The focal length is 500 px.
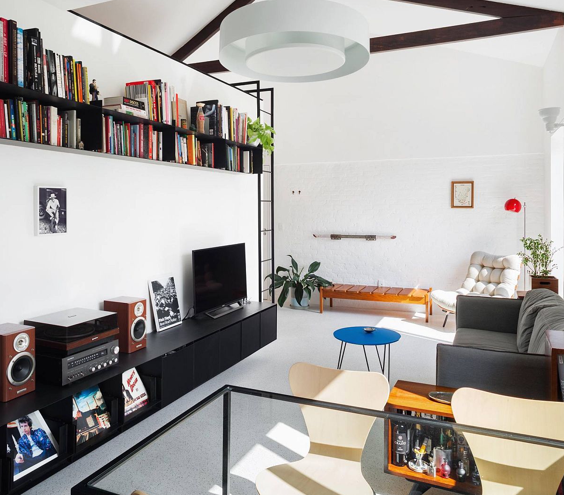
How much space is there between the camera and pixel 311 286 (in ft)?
25.0

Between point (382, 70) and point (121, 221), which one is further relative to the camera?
point (382, 70)

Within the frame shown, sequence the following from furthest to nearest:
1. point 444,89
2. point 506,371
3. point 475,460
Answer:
point 444,89 > point 506,371 > point 475,460

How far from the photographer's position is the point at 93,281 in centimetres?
350

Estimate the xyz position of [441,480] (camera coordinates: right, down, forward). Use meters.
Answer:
(0.54, 0.79, 1.70)

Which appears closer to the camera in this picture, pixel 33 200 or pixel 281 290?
pixel 33 200

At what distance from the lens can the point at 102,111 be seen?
3082 millimetres

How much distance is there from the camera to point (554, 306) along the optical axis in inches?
136

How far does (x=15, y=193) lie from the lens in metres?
2.87

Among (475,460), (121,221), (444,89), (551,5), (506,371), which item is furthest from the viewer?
(444,89)

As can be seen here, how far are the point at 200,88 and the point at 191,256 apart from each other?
1609 millimetres

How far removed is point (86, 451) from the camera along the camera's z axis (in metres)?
2.78

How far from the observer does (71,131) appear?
9.84ft

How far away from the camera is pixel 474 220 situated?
23.2ft

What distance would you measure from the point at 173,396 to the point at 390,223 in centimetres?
487

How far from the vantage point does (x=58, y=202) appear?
316cm

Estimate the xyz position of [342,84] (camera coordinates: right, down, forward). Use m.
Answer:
(0.92, -2.49, 7.67)

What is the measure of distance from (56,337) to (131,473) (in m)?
1.90

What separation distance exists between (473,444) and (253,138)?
4.16m

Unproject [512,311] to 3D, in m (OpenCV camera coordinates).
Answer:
(2.06, 0.57, 4.53)

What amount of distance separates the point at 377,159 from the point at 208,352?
4.67m

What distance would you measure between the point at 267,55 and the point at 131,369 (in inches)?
86.2

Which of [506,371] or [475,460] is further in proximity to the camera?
[506,371]
